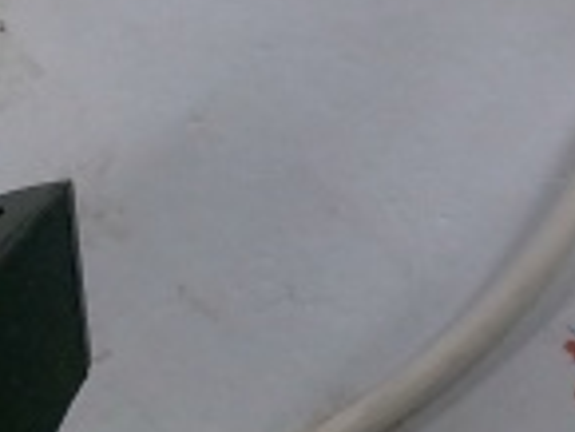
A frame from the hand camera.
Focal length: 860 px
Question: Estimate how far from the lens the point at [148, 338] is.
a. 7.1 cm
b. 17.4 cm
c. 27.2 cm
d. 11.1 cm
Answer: b.

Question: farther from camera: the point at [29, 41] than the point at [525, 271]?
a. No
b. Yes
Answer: b.

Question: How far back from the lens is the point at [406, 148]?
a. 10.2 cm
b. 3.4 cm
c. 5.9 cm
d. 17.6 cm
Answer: d.

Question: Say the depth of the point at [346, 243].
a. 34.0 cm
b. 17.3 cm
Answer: b.

